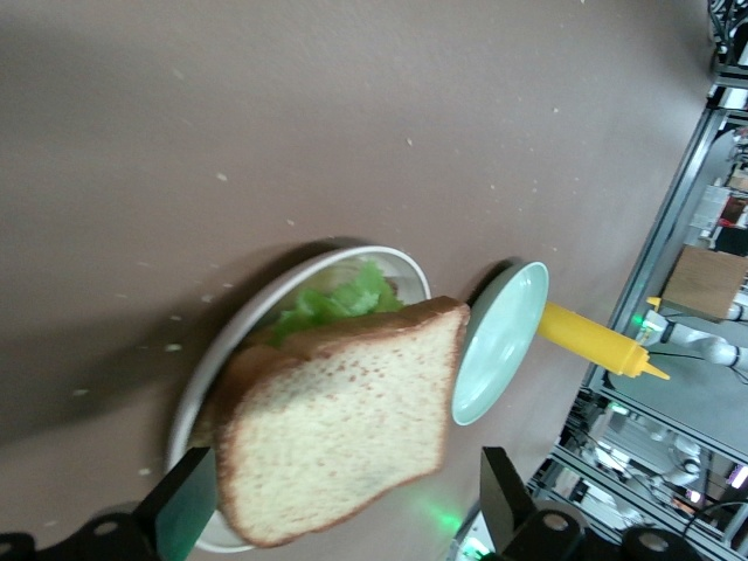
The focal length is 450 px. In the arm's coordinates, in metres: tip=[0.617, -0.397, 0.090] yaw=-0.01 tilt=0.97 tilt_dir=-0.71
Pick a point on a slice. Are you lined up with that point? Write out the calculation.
Slice: at (333, 417)
Going straight down, the gripper lands at: (271, 393)
Offset right in the picture ≈ 0.021 m
Offset up in the picture ≈ -0.029 m
Picture right, in the arm's axes = (cos(yaw), sin(yaw)) = (cos(-0.01), sin(-0.01)) = (1.000, -0.010)
Picture up, in the arm's axes = (-sin(yaw), cos(yaw)) = (0.010, 1.000)
Move = offset right × picture right + offset up × picture up = 0.021 × (1.000, -0.010) + (-0.029) × (0.010, 1.000) = (0.021, -0.029) m
Goal = tip + move = (0.617, -0.397) + (0.021, -0.029) = (0.638, -0.426) m
Distance to move = √(0.021² + (-0.029)²) = 0.036 m
Lined up (within 0.02 m)? 0.036 ≥ 0.02, so no
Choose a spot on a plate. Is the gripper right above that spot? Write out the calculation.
Plate: at (507, 310)
Going straight down, the gripper lands at: (271, 393)
Offset right in the picture ≈ 0.344 m
Offset up in the picture ≈ -0.205 m, ignoring height (the point only appears above the landing spot because of the viewpoint)
Picture right, in the arm's axes = (cos(yaw), sin(yaw)) = (cos(-0.01), sin(-0.01)) = (1.000, -0.010)
Picture up, in the arm's axes = (-sin(yaw), cos(yaw)) = (0.010, 1.000)
Move = offset right × picture right + offset up × picture up = 0.344 × (1.000, -0.010) + (-0.205) × (0.010, 1.000) = (0.342, -0.208) m
Goal = tip + move = (0.617, -0.397) + (0.342, -0.208) = (0.959, -0.605) m
Distance to move = √(0.342² + (-0.208)²) = 0.400 m
Lined up (within 0.02 m)? 0.400 ≥ 0.02, so no
